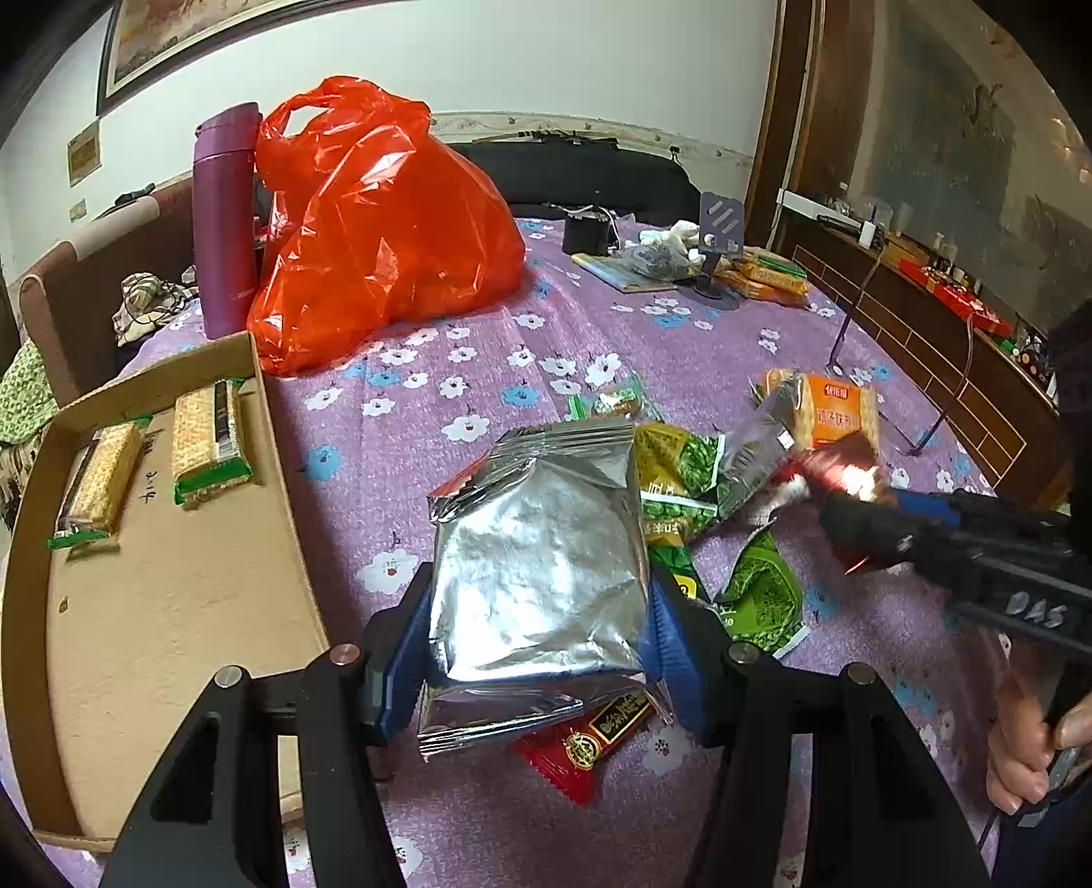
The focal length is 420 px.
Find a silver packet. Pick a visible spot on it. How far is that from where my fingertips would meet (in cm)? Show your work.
Where the fingertips would meet: at (544, 569), depth ~ 13.1 cm
Silver packet: at (540, 574), depth ~ 10.2 cm
Forward = object depth - fingertip depth = 10.2 - 13.1 = -2.9 cm
Right of the fingertips ~ -0.1 cm
Down from the fingertips ~ -0.6 cm
Straight-line distance = sqrt(forward**2 + right**2 + down**2) = sqrt((-2.9)**2 + (-0.1)**2 + (-0.6)**2) = 3.0 cm
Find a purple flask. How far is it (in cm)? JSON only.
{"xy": [218, 269], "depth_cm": 26.2}
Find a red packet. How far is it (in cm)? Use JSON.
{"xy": [566, 751], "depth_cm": 11.4}
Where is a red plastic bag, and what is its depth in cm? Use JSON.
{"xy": [384, 226], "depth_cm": 25.5}
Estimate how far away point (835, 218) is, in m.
0.896
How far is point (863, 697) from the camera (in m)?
0.054
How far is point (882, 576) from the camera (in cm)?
18.3
